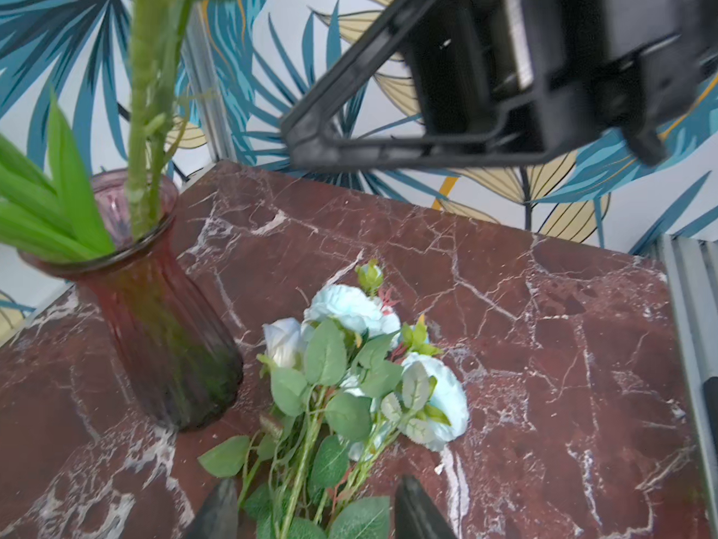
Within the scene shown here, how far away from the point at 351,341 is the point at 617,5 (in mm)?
246

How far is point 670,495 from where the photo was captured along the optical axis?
0.33 meters

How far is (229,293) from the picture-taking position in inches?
18.30

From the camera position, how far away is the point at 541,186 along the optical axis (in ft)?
1.87

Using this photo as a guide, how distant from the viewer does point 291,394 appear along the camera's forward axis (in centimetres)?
28.6

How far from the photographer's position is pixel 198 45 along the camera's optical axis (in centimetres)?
60.2

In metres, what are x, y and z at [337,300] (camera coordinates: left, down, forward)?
(0.020, 0.025, 0.305)

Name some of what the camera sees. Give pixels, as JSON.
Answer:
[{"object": "red glass vase", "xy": [161, 330]}]

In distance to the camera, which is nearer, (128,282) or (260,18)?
(128,282)

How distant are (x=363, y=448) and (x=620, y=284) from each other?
15.26 inches

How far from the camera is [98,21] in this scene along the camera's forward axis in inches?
18.34

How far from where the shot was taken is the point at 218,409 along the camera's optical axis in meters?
0.34

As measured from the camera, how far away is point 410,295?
472 millimetres

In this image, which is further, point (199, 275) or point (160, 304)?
point (199, 275)

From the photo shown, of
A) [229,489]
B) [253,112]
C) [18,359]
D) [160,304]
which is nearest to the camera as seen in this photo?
[229,489]

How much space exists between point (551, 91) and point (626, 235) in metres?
0.57

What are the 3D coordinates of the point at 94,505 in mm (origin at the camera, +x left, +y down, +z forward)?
(235, 196, 293)

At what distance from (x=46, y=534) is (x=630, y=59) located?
45.7 cm
